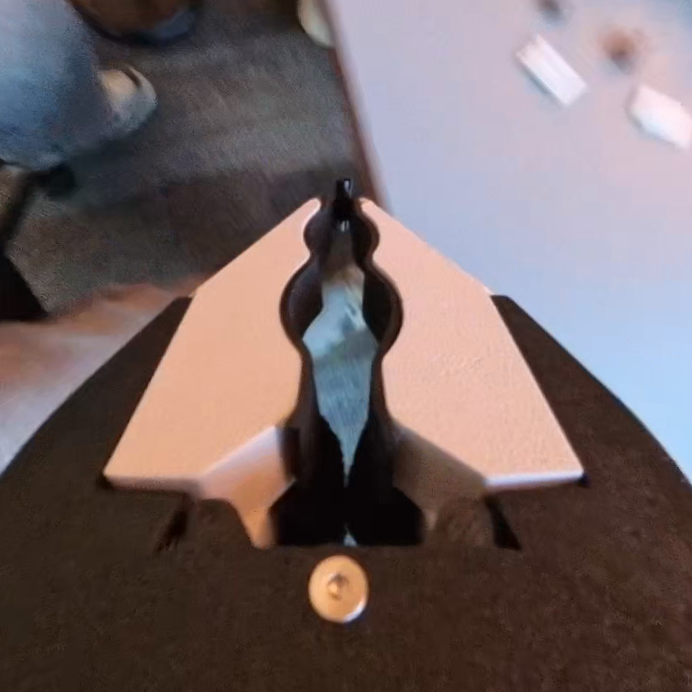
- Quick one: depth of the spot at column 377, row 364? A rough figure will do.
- It's about 3 in away.
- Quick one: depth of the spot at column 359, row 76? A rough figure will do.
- It's about 8 in away.
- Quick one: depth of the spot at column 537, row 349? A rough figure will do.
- It's about 3 in away.
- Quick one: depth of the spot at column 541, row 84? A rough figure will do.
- It's about 9 in away.
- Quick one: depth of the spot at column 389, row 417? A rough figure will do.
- It's about 3 in away.
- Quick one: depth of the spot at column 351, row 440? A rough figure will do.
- It's about 38 in away.
